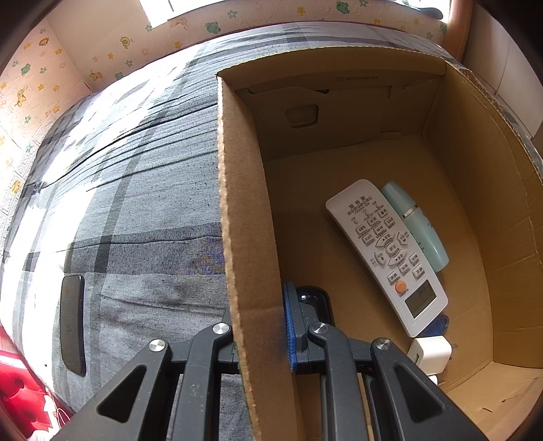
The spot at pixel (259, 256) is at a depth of 87 mm.
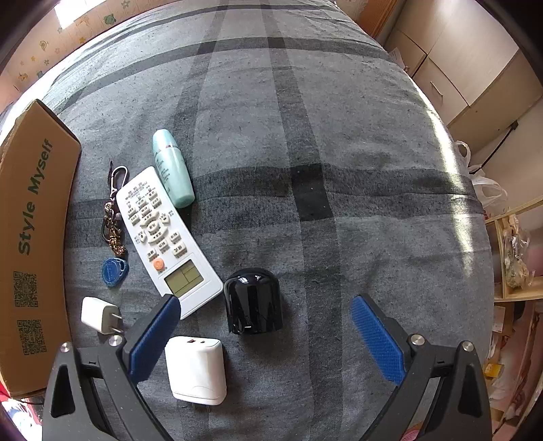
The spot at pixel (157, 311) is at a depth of 86 mm.
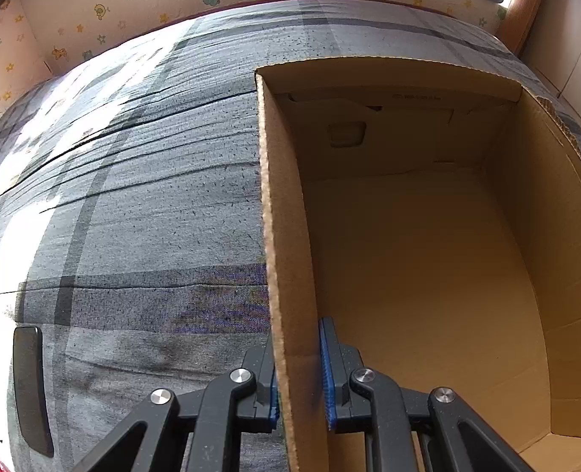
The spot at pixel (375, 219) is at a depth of 196 mm.
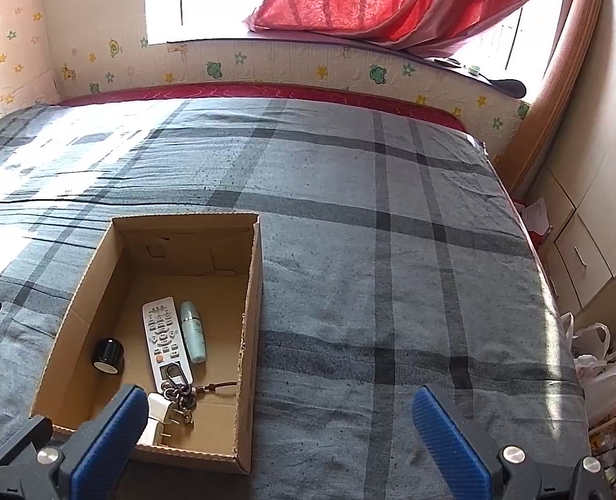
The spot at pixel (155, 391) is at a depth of 335 mm.
